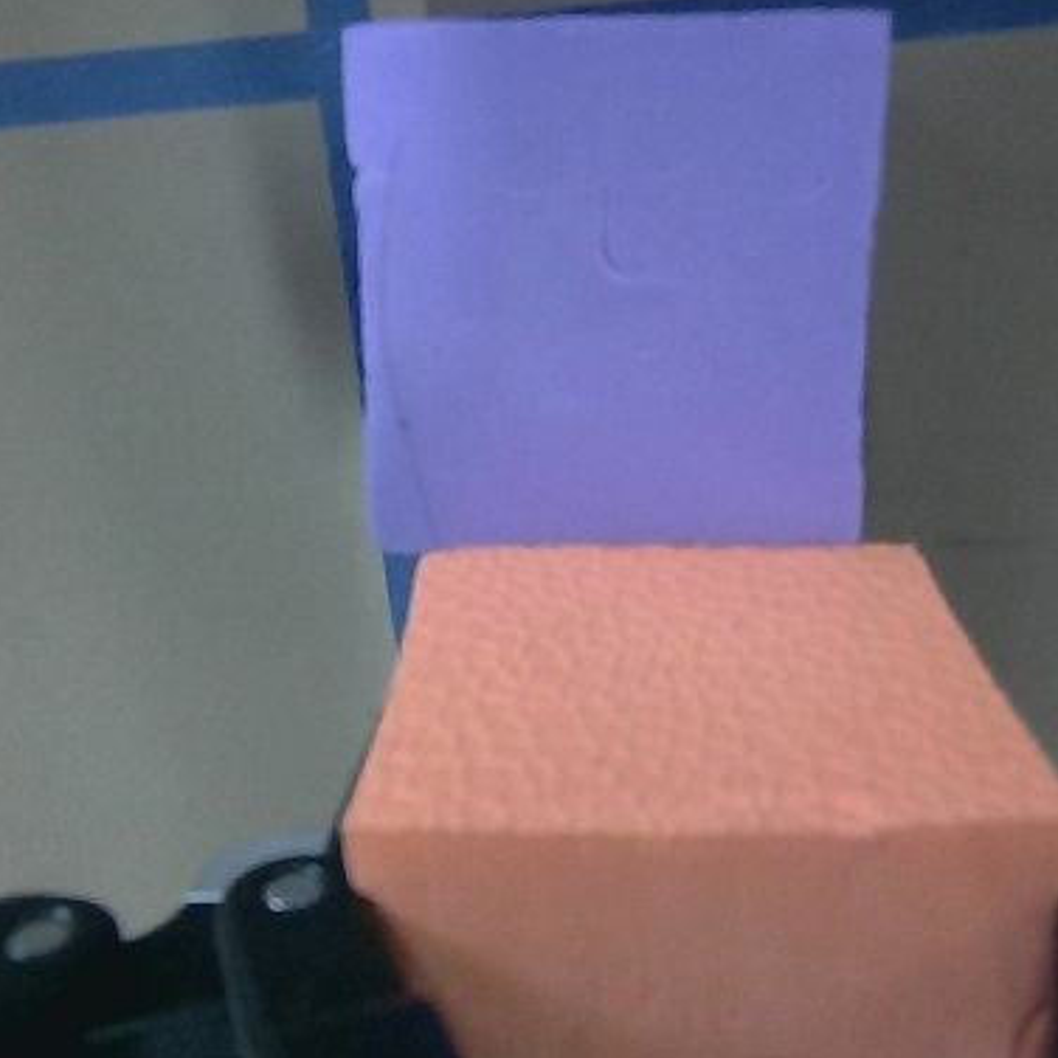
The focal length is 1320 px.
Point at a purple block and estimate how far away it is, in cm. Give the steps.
Position in the image: (614, 212)
Opposite edges: (615, 18), (625, 541)
Size in pixels = sqrt((625 - 615)**2 + (541 - 18)**2) = 523 px
Real size ~ 5.8 cm
Distance from the camera = focal length * real size / size in pixels = 1320 * 5.8 / 523 = 14.6 cm
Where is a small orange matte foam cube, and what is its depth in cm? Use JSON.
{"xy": [710, 831], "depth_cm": 10.5}
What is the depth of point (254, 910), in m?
0.105
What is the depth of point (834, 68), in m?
0.139
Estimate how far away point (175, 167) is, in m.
0.208
